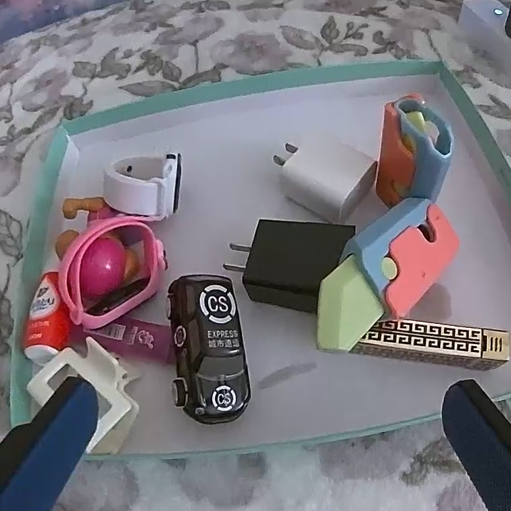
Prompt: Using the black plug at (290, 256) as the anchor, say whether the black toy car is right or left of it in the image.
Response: left

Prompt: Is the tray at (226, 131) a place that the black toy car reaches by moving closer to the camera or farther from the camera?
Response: farther

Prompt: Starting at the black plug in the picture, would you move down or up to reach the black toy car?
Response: down

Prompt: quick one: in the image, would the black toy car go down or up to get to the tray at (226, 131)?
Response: up

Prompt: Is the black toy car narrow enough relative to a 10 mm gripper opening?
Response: no

